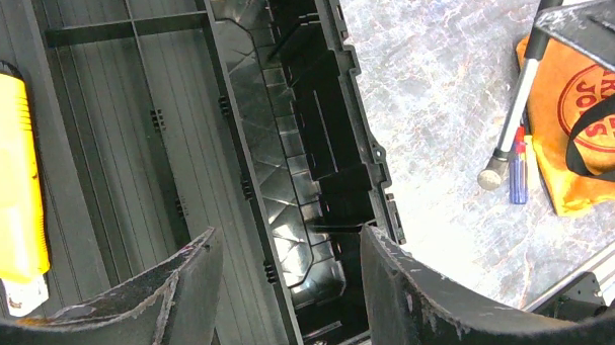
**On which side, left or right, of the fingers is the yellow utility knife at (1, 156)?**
Hmm, left.

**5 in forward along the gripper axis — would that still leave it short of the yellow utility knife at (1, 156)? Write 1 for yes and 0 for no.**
0

